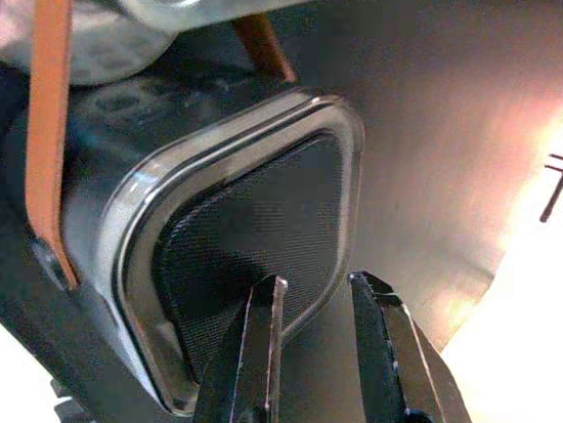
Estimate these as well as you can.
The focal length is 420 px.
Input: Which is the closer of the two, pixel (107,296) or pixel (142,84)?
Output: pixel (107,296)
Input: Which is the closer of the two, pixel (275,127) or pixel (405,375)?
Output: pixel (405,375)
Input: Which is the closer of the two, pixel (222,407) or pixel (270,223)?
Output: pixel (222,407)
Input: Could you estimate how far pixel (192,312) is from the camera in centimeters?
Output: 9.4
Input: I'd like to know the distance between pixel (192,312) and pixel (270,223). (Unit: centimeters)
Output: 2.8
